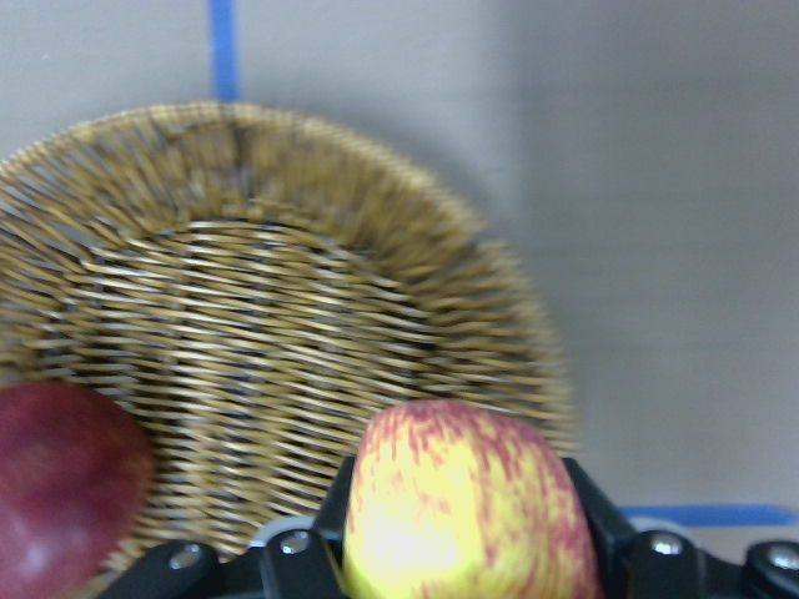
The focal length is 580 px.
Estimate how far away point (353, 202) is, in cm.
20.4
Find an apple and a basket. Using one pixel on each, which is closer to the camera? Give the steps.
Apple: pixel (462, 512), depth ≈ 11.0 cm
Basket: pixel (312, 250), depth ≈ 22.7 cm
Depths: 11.0 < 22.7
Closer: apple
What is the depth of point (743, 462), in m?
0.24
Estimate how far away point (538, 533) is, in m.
0.11
